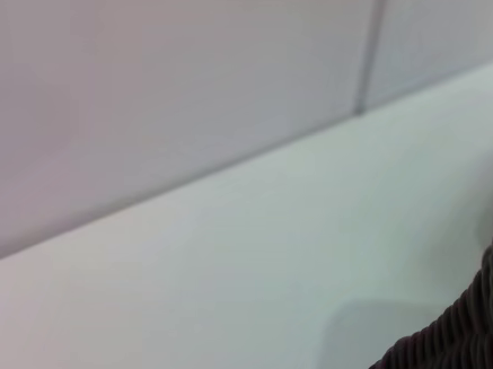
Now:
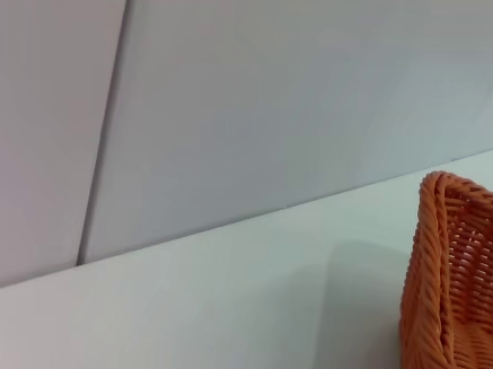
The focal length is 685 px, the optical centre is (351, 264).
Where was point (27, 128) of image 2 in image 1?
[322, 24]
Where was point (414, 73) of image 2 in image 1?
out of view
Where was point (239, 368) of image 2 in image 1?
[475, 191]
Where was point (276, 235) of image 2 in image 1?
out of view
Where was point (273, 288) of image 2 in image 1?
out of view
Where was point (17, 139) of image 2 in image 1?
[316, 34]
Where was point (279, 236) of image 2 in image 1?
out of view
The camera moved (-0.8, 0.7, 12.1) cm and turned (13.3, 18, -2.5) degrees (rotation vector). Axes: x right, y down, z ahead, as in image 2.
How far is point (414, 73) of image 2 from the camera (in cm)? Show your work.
Match in image 1: out of view, so can't triangulate
Depth ≈ 50.7 cm
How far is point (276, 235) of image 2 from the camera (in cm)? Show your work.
Match in image 1: out of view, so can't triangulate
Depth ≈ 47.9 cm
